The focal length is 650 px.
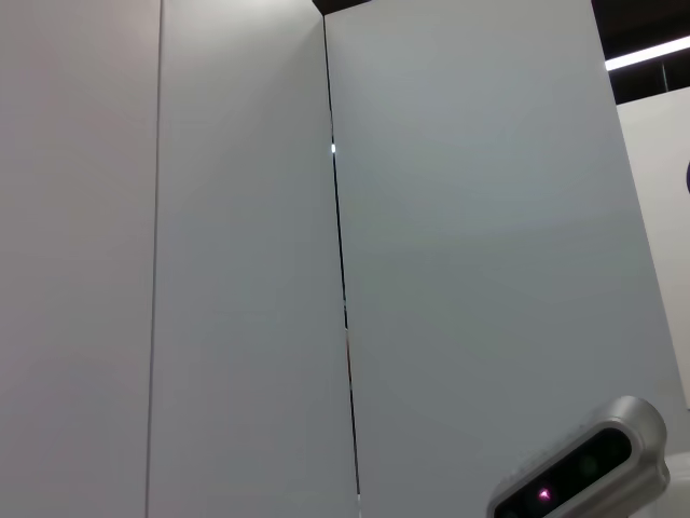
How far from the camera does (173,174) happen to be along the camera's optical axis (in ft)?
1.961

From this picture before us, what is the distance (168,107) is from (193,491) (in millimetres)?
341

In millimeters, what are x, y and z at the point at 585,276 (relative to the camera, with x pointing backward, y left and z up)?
(-806, -302, -18)

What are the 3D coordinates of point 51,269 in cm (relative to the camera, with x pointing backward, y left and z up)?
(-44.9, 19.4, -0.5)

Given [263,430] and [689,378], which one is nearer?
[263,430]

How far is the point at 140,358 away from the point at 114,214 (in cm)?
11.5

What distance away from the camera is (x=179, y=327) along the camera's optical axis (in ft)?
1.859

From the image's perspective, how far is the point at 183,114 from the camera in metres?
0.631

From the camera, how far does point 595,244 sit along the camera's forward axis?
2.656 ft

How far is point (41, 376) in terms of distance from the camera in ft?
1.397

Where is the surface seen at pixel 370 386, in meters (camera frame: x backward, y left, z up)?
(-0.881, -0.043, -0.168)

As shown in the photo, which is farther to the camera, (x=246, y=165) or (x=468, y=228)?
(x=468, y=228)

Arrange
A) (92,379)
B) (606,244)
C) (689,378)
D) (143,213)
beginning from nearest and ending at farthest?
1. (92,379)
2. (143,213)
3. (606,244)
4. (689,378)

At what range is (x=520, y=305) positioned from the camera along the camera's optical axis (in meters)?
0.827

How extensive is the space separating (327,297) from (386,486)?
253 millimetres

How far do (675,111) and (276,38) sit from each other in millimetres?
1355

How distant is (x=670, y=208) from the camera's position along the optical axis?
1739 mm

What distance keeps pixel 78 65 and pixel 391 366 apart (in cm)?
54.0

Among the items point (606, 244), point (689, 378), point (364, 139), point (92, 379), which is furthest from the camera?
point (689, 378)

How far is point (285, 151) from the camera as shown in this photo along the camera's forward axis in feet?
2.711

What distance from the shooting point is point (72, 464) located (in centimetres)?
43.7

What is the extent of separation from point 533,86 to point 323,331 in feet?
1.404
